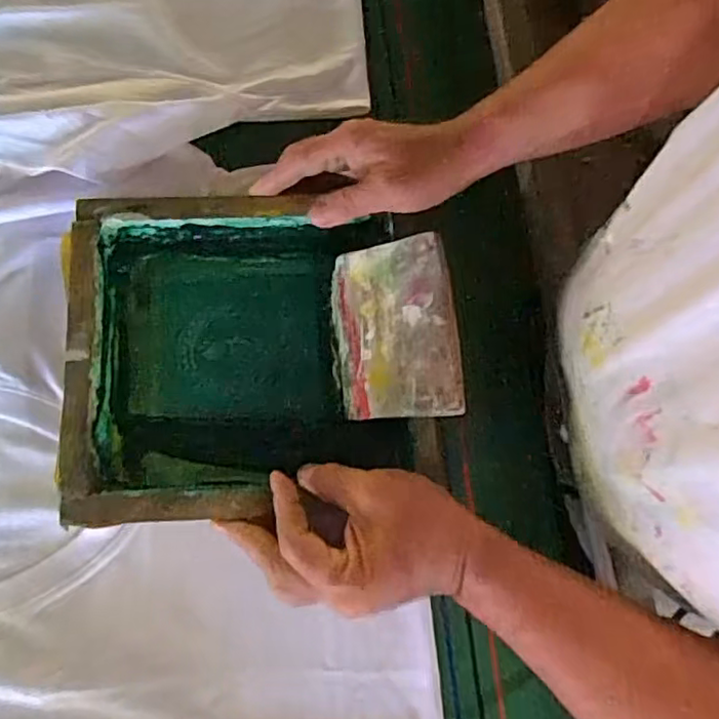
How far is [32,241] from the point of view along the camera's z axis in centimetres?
50.5

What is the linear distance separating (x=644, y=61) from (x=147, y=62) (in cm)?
39.8

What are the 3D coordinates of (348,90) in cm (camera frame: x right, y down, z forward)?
(-1.3, -24.1, 53.9)

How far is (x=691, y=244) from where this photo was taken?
0.34m

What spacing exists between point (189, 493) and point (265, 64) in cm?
37.1

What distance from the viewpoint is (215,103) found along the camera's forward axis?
50.9 centimetres

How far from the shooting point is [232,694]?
480 millimetres

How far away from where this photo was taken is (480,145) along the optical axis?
0.44 meters

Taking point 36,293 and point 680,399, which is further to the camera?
point 36,293

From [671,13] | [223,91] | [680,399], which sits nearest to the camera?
[680,399]

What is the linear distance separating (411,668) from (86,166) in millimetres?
450

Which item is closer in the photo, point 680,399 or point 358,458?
point 680,399

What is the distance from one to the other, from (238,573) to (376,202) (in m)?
0.29

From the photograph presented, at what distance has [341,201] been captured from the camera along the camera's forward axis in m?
0.45

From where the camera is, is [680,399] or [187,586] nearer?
[680,399]

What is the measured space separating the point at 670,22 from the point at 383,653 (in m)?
0.47

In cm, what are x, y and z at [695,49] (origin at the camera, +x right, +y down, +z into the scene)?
(21.2, -20.2, 41.1)

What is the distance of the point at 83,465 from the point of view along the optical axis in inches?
17.32

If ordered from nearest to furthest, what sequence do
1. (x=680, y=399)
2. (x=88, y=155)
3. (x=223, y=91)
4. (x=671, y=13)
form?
1. (x=680, y=399)
2. (x=671, y=13)
3. (x=88, y=155)
4. (x=223, y=91)

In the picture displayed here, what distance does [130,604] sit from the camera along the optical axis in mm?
482

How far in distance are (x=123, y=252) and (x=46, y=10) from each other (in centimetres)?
26.8

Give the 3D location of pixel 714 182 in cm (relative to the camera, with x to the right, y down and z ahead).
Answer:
(17.3, -9.1, 32.9)

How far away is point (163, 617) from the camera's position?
48.4 cm
